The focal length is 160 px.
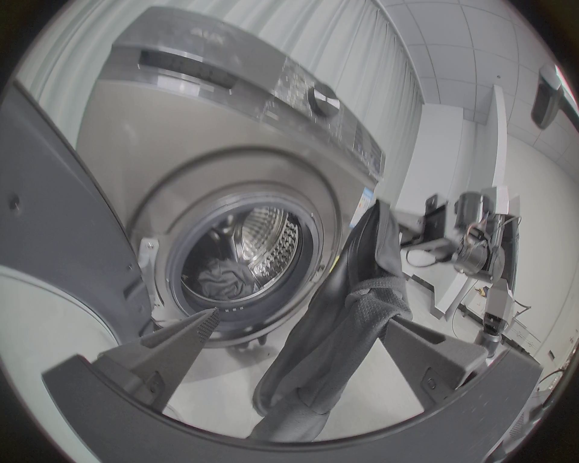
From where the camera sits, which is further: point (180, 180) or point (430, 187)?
point (430, 187)

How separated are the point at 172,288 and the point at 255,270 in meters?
0.286

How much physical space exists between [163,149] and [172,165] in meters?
0.020

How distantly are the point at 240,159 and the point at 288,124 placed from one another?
0.083 m

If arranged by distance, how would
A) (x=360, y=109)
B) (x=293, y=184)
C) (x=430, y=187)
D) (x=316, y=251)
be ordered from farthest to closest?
(x=430, y=187) → (x=360, y=109) → (x=316, y=251) → (x=293, y=184)

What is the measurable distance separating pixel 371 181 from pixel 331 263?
25.2 cm

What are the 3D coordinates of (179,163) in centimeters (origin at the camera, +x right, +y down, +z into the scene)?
(-12.4, -7.8, 14.8)

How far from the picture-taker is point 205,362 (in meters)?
0.313

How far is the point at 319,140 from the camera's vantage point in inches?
9.15

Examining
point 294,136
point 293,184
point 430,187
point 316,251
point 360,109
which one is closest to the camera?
point 294,136

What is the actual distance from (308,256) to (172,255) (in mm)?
288

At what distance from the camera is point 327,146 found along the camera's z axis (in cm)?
24.6

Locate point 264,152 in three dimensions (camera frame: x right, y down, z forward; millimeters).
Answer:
(-34, -108, 202)

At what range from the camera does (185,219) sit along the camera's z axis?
0.604ft

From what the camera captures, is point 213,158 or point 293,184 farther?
point 293,184

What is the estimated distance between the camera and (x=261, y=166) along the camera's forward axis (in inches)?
8.37

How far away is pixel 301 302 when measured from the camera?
0.441m

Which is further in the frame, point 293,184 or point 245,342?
point 245,342

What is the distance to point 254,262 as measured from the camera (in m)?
0.506

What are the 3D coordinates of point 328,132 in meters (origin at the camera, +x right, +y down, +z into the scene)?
(0.067, -0.164, 0.229)

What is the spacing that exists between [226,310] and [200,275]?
12.1 centimetres

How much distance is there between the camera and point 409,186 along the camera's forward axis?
1962 millimetres

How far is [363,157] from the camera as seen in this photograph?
30.7 cm
